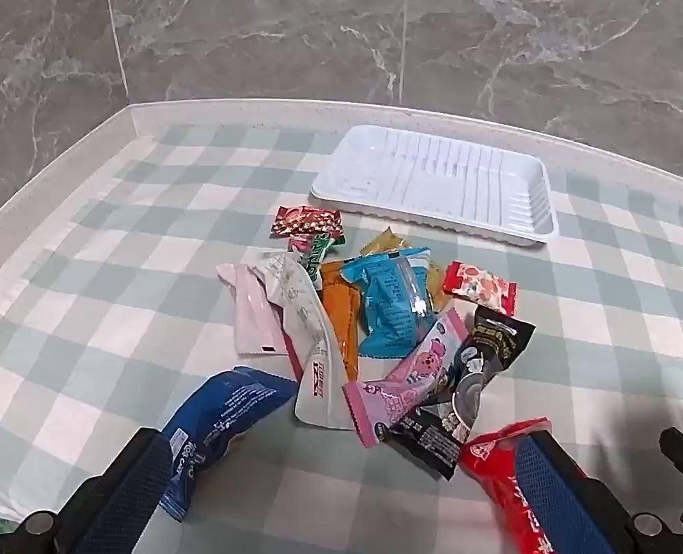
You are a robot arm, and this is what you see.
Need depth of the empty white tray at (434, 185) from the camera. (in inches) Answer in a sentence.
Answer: From where the picture was taken, the empty white tray at (434, 185) is about 20.8 inches away.
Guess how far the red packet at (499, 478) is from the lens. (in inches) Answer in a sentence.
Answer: The red packet at (499, 478) is at a depth of 9.2 inches.
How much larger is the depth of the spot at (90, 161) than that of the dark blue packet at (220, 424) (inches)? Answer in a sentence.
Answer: The spot at (90, 161) is farther from the camera than the dark blue packet at (220, 424) by 12.1 inches.
